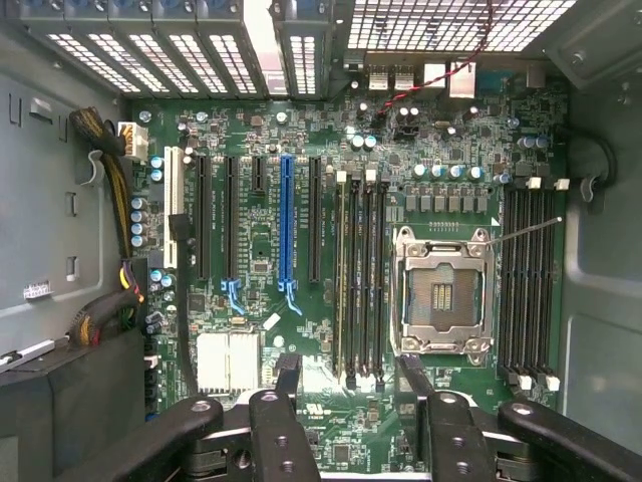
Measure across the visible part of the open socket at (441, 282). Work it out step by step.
Actual size ≈ 8.4 cm
Edges: (440, 354), (443, 240)
Size in the image = √((443 − 440)² + (354 − 240)²) = 114 px
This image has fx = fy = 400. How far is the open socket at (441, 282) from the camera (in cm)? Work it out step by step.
Depth = focal length × actual size ÷ size in the image = 400 × 8.4 ÷ 114 = 29.5 cm
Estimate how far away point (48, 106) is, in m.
0.21
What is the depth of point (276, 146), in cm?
29.0
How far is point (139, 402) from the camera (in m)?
0.27
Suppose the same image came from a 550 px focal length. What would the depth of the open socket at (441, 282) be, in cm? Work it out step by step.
Depth = focal length × actual size ÷ size in the image = 550 × 8.4 ÷ 114 = 40.5 cm
